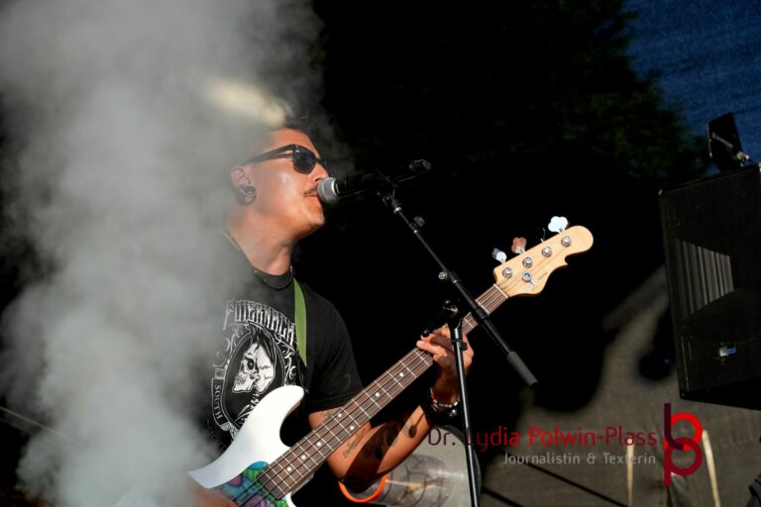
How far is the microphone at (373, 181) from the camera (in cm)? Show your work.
Opposite edges: (316, 194), (430, 171)
True size parallel to the image plane ≈ 22.4 cm
Size in pixels = √((430 − 316)² + (194 − 171)²) = 116 px
Focal length ≈ 3260 px
Distance = focal length × true size ÷ size in pixels = 3260 × 22.4 ÷ 116 = 629.5 cm
